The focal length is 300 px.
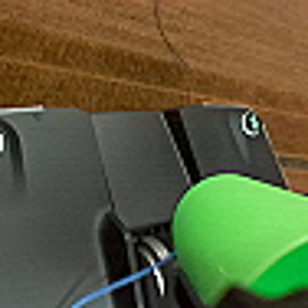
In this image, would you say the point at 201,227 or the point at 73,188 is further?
the point at 73,188

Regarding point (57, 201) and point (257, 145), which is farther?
point (257, 145)

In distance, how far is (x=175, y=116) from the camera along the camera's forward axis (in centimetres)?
61.8

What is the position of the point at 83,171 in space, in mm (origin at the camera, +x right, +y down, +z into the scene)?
(-110, 28, 459)

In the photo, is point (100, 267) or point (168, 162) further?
point (168, 162)

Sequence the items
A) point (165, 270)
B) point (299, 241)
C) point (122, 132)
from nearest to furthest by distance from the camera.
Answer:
1. point (299, 241)
2. point (165, 270)
3. point (122, 132)

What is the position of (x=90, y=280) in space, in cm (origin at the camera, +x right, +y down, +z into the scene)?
(-8.9, 17.5, 40.8)

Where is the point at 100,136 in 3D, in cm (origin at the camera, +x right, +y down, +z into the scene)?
(-10.0, -3.3, 54.3)

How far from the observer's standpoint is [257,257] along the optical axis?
0.407 feet

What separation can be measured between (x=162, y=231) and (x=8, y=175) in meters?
0.27

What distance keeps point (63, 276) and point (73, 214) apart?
0.278 feet

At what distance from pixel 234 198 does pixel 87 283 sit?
32.2cm

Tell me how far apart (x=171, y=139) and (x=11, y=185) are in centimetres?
32.5

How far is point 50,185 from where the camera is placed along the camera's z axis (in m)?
0.43

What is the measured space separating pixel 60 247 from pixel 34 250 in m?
0.04

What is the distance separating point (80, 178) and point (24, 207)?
90 millimetres

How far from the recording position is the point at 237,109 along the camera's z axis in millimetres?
689

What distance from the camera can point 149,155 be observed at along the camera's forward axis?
22.71 inches

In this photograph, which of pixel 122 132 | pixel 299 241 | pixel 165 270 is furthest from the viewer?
pixel 122 132

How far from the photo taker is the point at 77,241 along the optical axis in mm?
419

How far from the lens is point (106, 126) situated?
0.56 m

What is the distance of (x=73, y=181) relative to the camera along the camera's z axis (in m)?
0.45

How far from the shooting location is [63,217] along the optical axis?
1.386 feet
